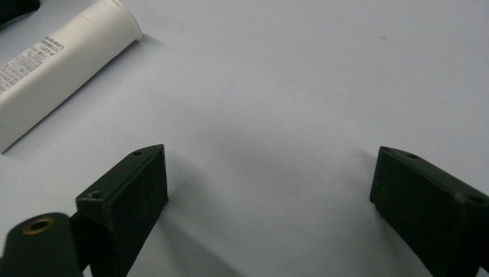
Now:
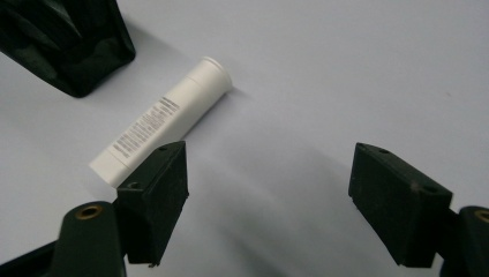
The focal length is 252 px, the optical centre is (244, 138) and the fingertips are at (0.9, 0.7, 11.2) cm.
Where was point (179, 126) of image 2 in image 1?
[67, 70]
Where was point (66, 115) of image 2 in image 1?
out of view
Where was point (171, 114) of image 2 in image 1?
[52, 55]
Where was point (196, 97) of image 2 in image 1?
[87, 38]
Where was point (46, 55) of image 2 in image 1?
out of view
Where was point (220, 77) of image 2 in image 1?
[123, 19]
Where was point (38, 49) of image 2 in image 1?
out of view
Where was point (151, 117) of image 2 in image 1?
[26, 58]
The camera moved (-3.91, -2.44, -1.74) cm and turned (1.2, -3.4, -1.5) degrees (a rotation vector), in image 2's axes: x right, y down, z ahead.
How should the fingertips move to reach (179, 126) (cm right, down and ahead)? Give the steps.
Same point in image 1: (67, 70)
Lens distortion: small
With the camera's turn undone = (67, 70) rotated by (-1.2, 3.4, 1.5) degrees = (91, 74)
Shift in x = 91 − 179 = -88 px
Pixels from centre = 91 − 244 = -153 px
Depth = (focal length × move right − pixels from centre × move ahead) / shift = (252 × (-3.91) − (-153) × (-1.74)) / (-88) = (-985.32 − 266.22) / (-88) = -1251.54 / (-88) = 14.2 cm
Right of the camera = (x − centre x) × depth / focal length = (179 − 244) × 14.2 / 252 = -3.7 cm
Down from the camera = (y − centre y) × depth / focal length = (126 − 138) × 14.2 / 252 = -0.7 cm
From the fingertips = (right, down, depth) − fingertips = (-3.7, -0.7, 14.2) − (0.9, 0.7, 11.2) = (-4.6, -1.4, 3.0) cm
Would closing now pinch that exact spot? no
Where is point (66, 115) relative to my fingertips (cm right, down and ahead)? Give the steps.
Same point in image 1: out of view, so can't triangulate
Depth ≈ 16.6 cm
Right of the camera ≈ -11.9 cm
Down from the camera ≈ -1.5 cm
From the fingertips = (right, down, depth) − fingertips = (-11.9, -1.5, 16.6) − (0.9, 0.7, 11.2) = (-12.8, -2.2, 5.4) cm
Would closing now pinch that exact spot? no
